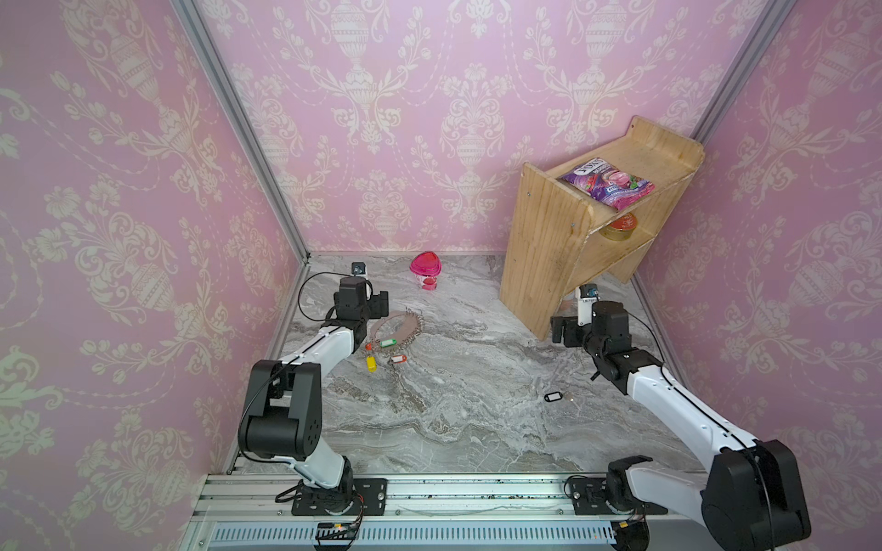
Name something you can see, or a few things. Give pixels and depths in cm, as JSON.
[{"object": "purple snack bag", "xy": [602, 181], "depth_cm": 73.1}, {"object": "wooden shelf", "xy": [559, 243], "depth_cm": 75.4}, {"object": "red lid tin can", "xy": [621, 229], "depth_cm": 94.9}]
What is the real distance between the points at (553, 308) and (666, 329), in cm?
46.5
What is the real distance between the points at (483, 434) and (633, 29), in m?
0.99
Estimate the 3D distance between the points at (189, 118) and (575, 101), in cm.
90.1
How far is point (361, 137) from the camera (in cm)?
94.6
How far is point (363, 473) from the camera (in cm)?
78.7
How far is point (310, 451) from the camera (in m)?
0.48
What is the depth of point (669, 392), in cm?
52.8
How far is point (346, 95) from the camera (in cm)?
86.5
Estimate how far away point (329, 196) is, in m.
1.09
